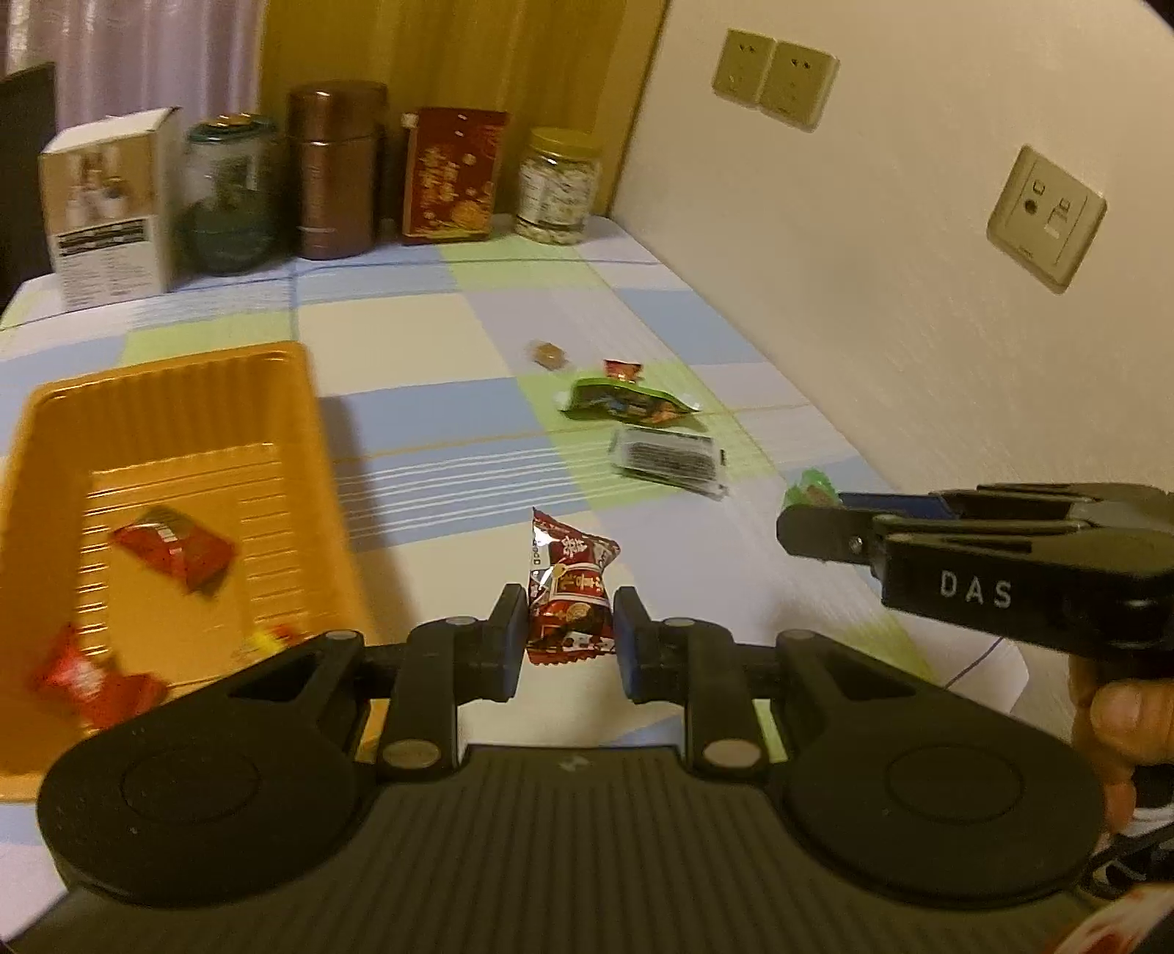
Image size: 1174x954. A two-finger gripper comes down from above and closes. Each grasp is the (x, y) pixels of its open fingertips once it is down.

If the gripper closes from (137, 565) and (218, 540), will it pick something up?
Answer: No

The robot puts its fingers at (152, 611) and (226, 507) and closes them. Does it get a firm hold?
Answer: Yes

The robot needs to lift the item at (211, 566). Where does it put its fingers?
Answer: [[151, 589], [202, 518]]

